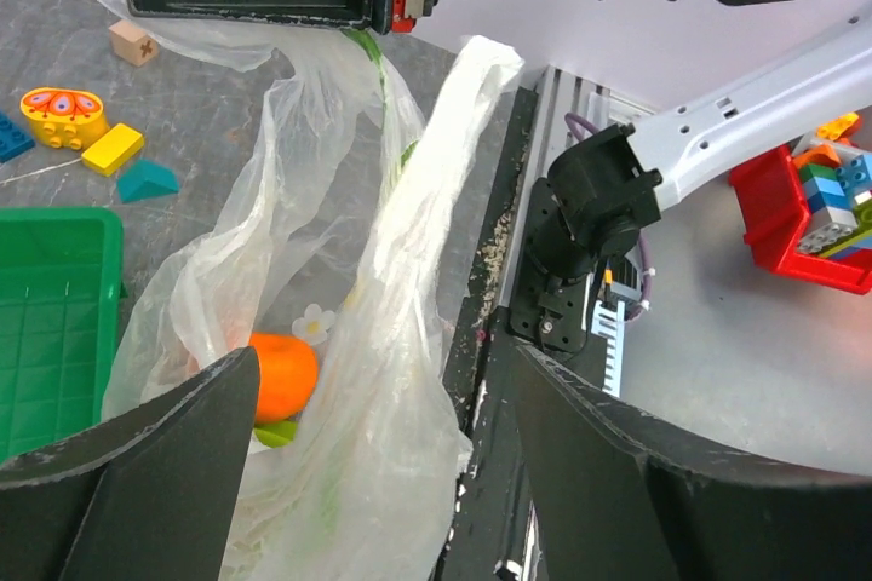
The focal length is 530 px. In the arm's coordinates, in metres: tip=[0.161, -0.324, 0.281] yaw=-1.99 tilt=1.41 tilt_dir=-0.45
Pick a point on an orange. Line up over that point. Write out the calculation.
Orange: pixel (284, 373)
Where the gripper would land: (316, 503)
Gap right in the image ≈ -0.031 m
Gap up in the image ≈ 0.074 m
Image right, in the arm's axes = (cos(yaw), sin(yaw)) = (cos(-1.99), sin(-1.99)) = (-0.407, -0.913)
Image up, in the arm's axes = (-sin(yaw), cos(yaw)) = (0.913, -0.407)
Move = gap right * image right + gap up * image up = -0.031 * (-0.407, -0.913) + 0.074 * (0.913, -0.407) = (0.080, -0.002) m
Goal = tip + move = (0.161, -0.324) + (0.080, -0.002) = (0.241, -0.326) m
Distance to move = sqrt(0.080^2 + (-0.002)^2) = 0.080 m
Lined up already (within 0.02 m)? 0.080 >= 0.02, so no
